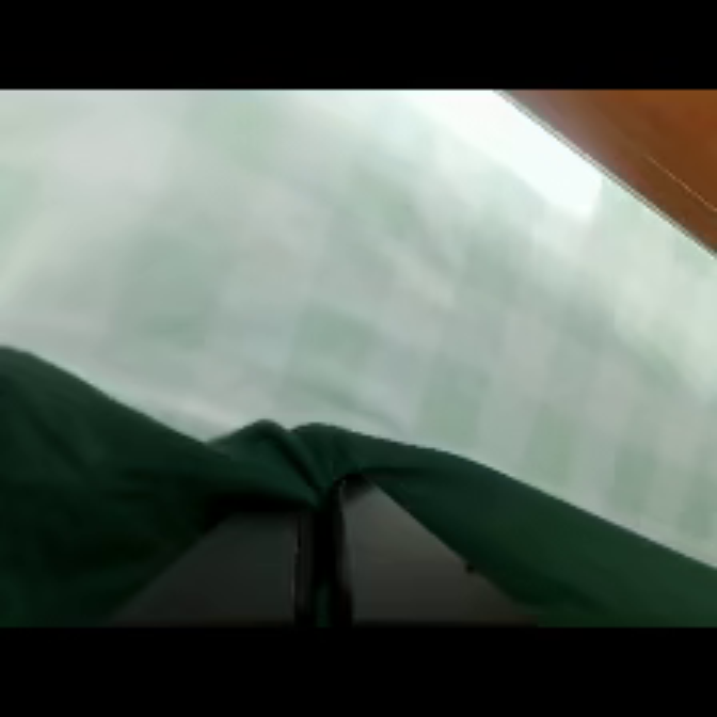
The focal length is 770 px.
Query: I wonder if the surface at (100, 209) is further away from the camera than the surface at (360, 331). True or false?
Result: false
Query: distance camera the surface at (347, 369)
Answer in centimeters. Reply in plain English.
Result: About 34.7 cm.
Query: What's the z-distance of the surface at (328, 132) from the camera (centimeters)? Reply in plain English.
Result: 33.3 cm or so.
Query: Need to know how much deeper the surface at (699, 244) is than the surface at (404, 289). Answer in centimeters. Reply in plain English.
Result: 12.6 cm behind.
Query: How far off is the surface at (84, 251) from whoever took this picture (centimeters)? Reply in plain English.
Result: The surface at (84, 251) sits about 28.0 cm away.
